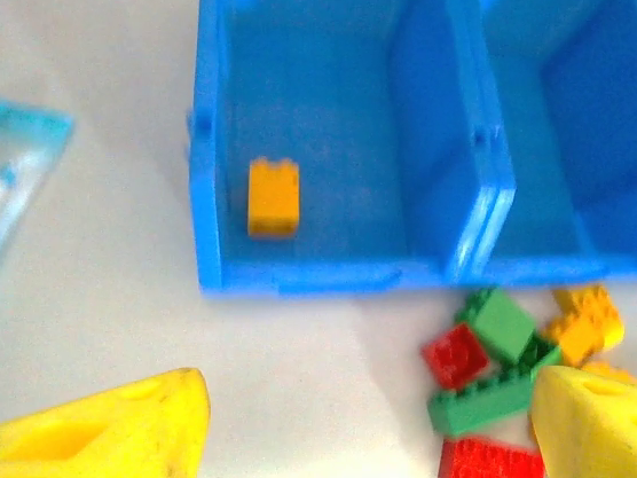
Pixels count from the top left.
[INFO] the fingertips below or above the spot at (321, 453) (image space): above
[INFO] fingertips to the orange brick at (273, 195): 8.0 in
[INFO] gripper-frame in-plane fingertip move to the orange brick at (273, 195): 2.3 in to the left / 1.4 in down
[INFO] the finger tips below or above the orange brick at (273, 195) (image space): below
